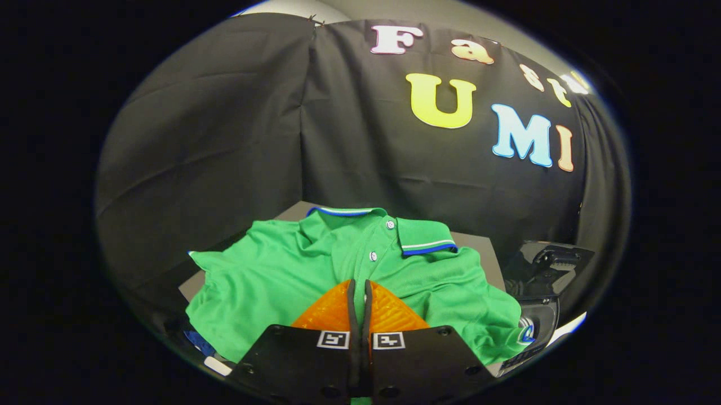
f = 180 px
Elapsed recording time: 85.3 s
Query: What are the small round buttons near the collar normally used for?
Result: They are used to fasten the neck opening of the garment.
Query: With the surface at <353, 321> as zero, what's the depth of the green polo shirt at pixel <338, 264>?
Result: roughly 97 millimeters
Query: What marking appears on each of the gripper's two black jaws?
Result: Each one has a square black-and-white tag like a fiducial marker.
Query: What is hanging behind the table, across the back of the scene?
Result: A black cloth backdrop is hanging there.
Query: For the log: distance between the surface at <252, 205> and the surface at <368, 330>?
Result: roughly 767 millimeters
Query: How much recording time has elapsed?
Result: 85.3 seconds
